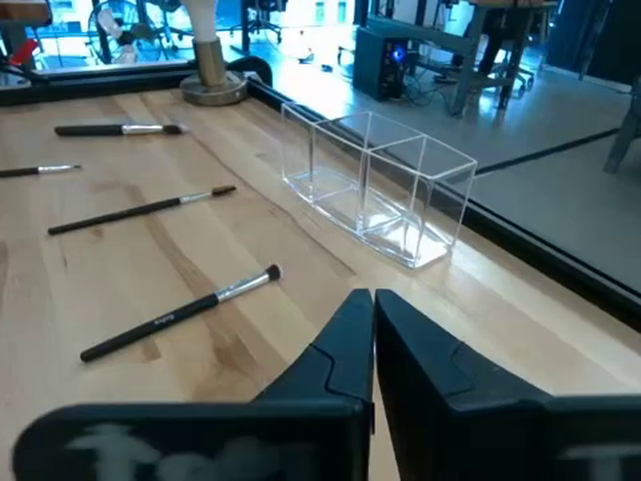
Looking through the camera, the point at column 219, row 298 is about 0.30m away.
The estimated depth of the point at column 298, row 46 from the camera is 4.50m.
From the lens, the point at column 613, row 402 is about 0.04m away.
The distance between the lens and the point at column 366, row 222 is 0.38m.
